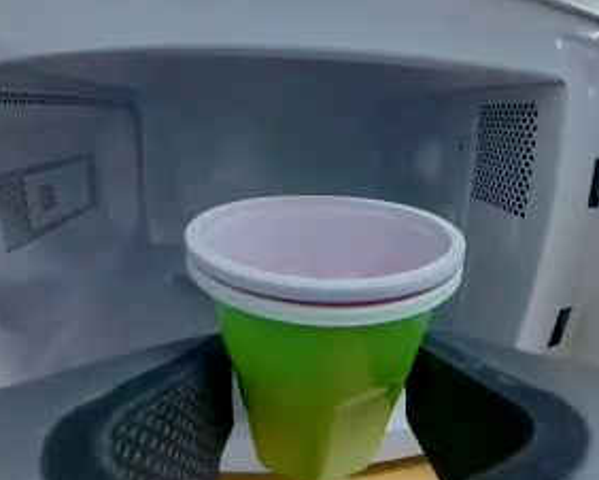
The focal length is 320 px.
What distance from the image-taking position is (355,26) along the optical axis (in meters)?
0.096

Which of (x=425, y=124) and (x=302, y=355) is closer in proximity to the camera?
(x=302, y=355)

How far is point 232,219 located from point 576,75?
6.38 inches

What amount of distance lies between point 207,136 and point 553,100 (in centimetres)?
34.3

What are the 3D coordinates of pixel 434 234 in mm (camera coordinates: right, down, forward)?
(38, -1, 86)

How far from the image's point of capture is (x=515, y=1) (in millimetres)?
90

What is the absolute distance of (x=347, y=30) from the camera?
0.317ft

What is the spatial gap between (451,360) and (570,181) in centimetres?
11.8

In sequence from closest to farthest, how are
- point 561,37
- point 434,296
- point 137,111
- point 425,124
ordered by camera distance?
1. point 434,296
2. point 561,37
3. point 425,124
4. point 137,111

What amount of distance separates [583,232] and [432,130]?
148 mm

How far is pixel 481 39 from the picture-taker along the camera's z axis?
99 millimetres

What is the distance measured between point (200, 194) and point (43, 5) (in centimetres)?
30.3

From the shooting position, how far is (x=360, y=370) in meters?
0.071

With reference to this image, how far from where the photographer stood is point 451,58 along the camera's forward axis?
101 mm

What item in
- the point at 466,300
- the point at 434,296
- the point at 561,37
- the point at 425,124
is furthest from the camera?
the point at 425,124

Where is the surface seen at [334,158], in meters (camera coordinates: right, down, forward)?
(0.044, -0.102, 0.387)

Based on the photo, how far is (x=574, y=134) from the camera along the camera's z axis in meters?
0.114

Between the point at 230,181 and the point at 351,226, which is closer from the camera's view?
the point at 351,226

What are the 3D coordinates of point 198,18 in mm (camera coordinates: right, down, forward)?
(-37, -76, 93)

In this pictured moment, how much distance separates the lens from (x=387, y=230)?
3.81 inches

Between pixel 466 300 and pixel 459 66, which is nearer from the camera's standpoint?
pixel 459 66

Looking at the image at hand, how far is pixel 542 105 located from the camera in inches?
4.80

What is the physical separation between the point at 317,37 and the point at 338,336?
9.6 centimetres
